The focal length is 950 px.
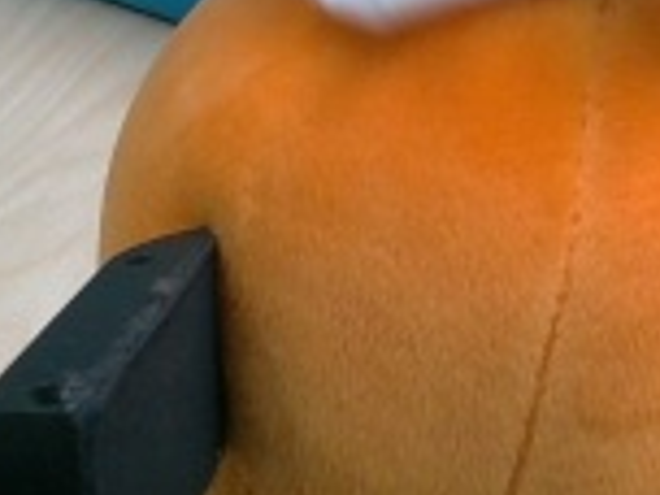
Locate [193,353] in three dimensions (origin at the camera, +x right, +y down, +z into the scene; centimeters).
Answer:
(-1.2, 1.0, 8.8)

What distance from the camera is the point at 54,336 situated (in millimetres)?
77

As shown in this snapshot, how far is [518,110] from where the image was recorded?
8.2 cm

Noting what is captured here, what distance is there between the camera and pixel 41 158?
0.244 meters

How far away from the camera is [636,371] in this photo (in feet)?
0.252

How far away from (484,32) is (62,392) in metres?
0.047

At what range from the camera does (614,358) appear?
77 mm

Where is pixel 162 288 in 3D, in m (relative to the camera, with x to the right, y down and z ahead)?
(-0.014, 0.004, 0.084)

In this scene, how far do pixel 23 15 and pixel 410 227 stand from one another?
0.763 ft

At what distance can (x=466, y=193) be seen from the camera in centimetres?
8.1

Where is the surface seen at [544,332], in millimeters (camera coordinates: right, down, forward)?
(18, 7, 77)

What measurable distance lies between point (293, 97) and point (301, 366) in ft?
0.083

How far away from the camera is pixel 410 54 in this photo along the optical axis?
87mm

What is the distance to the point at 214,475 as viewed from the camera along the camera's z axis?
0.313ft

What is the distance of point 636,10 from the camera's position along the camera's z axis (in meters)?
0.100
